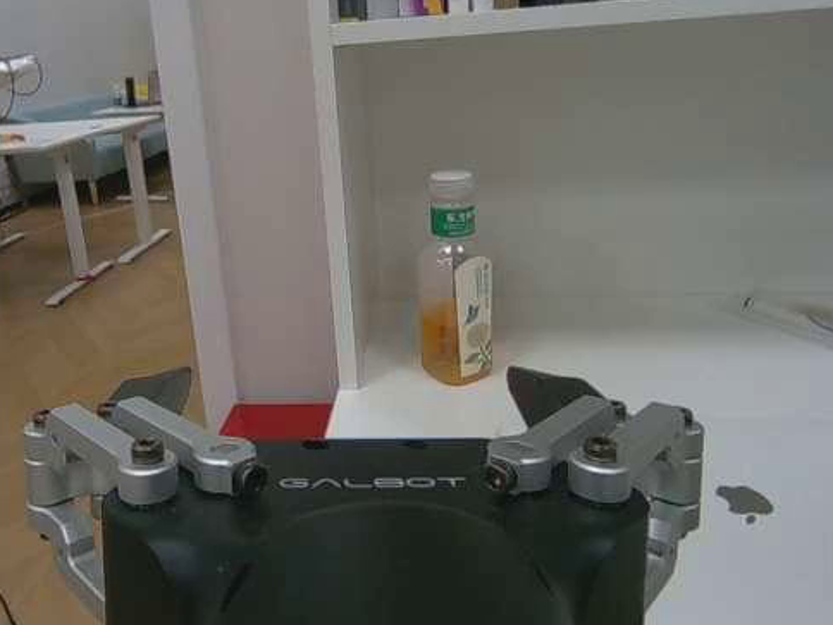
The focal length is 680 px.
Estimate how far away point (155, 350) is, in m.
2.503
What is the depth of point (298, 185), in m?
0.849
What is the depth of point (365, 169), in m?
0.768
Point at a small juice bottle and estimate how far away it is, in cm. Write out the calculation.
Position in the image: (453, 274)
Endpoints: (455, 171), (455, 384)
Size in pixels = 384 - 171 = 213 px
Actual size: about 20.1 cm
Depth = focal length * actual size / size in pixels = 680 * 20.1 / 213 = 64.2 cm
